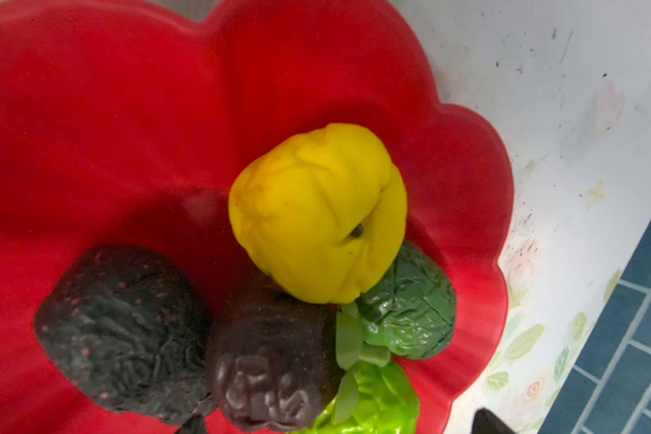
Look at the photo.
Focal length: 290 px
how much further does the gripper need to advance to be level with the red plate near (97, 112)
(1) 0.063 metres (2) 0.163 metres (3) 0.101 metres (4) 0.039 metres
(4) 0.039 metres
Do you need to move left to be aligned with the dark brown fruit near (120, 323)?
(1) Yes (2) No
(1) Yes
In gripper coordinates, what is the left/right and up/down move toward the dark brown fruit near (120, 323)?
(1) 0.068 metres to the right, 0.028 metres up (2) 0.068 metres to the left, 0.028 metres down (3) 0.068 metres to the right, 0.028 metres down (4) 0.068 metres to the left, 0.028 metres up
(4) 0.068 metres to the left, 0.028 metres up
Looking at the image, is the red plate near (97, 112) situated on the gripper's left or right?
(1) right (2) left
(2) left
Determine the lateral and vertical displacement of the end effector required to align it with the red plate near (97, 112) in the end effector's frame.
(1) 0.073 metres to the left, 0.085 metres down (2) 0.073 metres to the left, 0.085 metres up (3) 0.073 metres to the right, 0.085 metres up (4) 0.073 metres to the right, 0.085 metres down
(2) 0.073 metres to the left, 0.085 metres up
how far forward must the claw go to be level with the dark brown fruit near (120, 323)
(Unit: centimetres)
1.4 centimetres
